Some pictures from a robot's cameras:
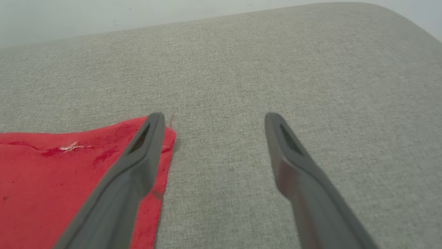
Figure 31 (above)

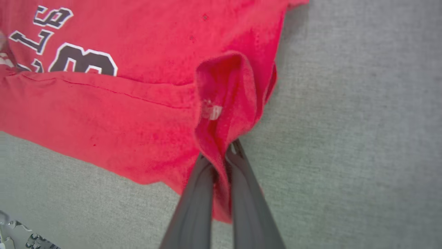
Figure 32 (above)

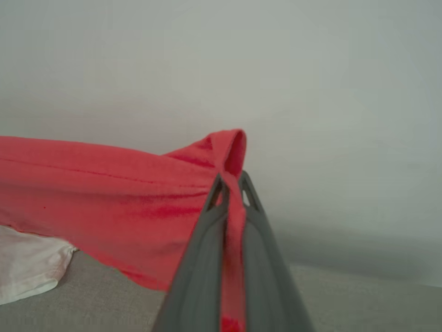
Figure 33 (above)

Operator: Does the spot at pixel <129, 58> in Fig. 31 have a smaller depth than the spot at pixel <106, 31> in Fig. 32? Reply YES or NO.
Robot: NO
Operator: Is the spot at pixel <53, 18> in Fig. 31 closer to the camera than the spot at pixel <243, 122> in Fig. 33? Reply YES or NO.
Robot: NO
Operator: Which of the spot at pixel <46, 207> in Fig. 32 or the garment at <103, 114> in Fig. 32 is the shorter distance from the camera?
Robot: garment at <103, 114> in Fig. 32
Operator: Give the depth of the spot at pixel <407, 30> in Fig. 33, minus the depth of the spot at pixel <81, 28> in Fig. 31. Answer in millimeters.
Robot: -295
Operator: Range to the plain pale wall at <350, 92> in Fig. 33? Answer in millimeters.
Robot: 203
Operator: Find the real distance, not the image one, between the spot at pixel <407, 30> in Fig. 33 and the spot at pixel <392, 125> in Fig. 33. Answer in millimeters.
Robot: 92
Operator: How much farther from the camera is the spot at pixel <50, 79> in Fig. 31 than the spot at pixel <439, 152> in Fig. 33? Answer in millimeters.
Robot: 43
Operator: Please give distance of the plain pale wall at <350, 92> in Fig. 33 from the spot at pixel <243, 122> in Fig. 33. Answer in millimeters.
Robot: 107
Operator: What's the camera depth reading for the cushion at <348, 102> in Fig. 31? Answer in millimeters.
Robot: 215
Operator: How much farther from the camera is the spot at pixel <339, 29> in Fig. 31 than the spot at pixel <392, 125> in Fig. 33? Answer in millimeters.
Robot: 85
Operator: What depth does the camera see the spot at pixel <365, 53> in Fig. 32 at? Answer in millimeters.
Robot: 106
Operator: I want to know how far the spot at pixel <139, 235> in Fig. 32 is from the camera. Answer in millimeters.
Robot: 139
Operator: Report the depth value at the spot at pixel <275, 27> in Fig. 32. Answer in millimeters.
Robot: 105
